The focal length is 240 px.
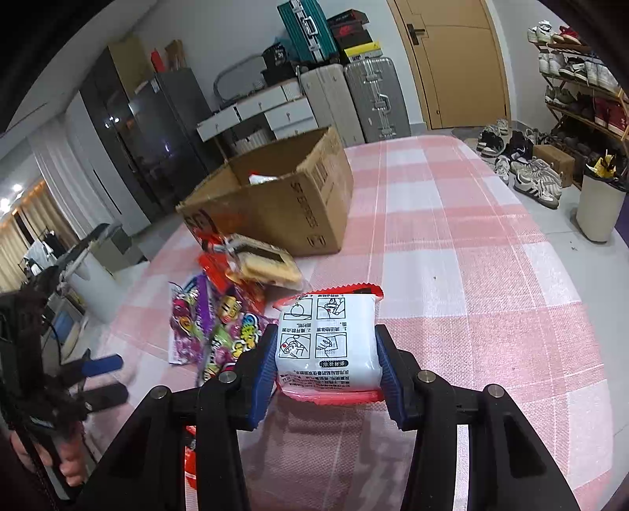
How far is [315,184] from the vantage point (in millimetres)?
202

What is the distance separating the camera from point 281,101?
4.569 ft

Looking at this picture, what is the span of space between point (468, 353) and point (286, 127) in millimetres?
1837

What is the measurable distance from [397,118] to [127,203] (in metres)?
3.098

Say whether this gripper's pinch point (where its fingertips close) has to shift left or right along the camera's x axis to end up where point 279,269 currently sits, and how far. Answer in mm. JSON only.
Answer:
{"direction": "left", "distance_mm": 40}

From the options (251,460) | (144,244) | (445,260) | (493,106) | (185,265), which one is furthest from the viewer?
(144,244)

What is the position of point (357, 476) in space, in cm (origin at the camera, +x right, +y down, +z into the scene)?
(2.0, 12.6, 10.7)

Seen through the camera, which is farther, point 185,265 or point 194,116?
point 194,116

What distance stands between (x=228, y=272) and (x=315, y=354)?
12.8 centimetres

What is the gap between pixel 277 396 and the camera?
16.2 centimetres

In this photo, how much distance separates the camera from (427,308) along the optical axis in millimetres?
175

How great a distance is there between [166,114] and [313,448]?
2398 mm

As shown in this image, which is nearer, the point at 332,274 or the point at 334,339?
the point at 334,339

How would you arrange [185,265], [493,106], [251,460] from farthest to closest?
[493,106], [185,265], [251,460]

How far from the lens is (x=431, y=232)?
230 millimetres

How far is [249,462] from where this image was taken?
12.8 cm

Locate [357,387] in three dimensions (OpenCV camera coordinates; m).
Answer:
(0.013, 0.047, 0.090)

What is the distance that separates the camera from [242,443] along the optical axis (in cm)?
14.0

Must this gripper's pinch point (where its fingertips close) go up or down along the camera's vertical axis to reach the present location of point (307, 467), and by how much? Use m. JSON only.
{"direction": "down", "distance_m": 0.092}

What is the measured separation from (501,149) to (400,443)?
5.413 ft

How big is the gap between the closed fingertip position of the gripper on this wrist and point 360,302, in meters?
0.032

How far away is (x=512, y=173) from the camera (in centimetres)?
92.9

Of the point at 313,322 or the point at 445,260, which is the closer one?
the point at 313,322

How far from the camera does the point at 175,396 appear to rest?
0.207 ft

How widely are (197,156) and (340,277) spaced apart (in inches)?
84.75

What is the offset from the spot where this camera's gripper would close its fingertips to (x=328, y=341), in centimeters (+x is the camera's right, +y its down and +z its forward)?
(0.1, -0.7, -3.1)

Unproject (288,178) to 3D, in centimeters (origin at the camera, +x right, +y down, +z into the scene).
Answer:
(-3.1, -7.9, 19.5)
